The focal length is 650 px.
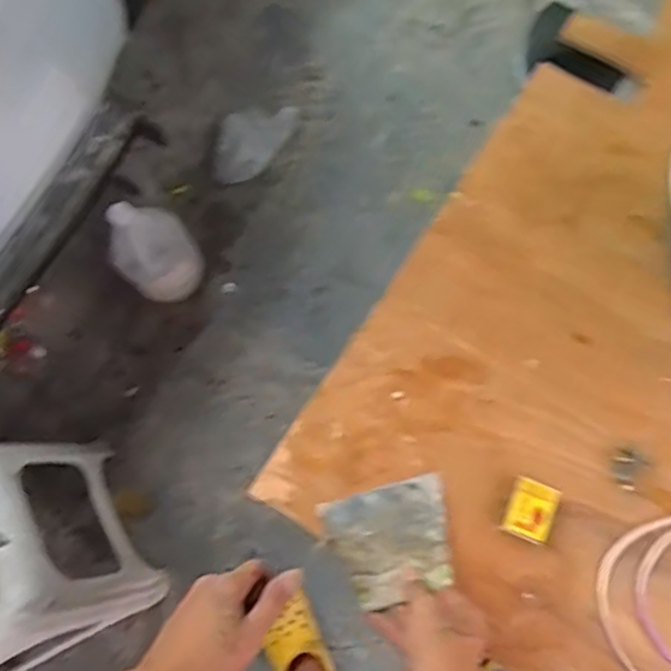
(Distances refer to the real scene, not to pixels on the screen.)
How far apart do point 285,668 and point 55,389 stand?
75.5cm

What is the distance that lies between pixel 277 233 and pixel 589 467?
1.041 m

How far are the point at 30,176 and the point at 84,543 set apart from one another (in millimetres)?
730

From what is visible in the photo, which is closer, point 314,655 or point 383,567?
point 383,567

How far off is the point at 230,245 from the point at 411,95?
568 millimetres

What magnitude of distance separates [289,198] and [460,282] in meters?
0.938

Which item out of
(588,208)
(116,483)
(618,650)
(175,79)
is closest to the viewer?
(618,650)

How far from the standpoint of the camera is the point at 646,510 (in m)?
0.582

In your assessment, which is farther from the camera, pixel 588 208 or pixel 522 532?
pixel 588 208

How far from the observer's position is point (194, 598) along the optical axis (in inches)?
20.85

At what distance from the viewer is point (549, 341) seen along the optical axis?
628 mm

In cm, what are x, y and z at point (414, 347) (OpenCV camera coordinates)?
(7.8, 1.1, 63.9)

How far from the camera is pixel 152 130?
1315 mm

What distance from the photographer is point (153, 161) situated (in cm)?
150.0

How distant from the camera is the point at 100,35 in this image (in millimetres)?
1096

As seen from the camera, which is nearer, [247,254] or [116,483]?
[116,483]

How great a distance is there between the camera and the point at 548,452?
1.991 ft

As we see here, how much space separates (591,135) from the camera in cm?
68.1

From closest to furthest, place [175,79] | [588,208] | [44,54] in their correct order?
[588,208], [44,54], [175,79]

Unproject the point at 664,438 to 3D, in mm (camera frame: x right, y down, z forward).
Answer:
(299, 94, 592)

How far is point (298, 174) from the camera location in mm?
1539

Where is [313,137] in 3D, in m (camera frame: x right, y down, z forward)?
(-0.052, -0.474, 1.561)

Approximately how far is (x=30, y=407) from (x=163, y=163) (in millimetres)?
626
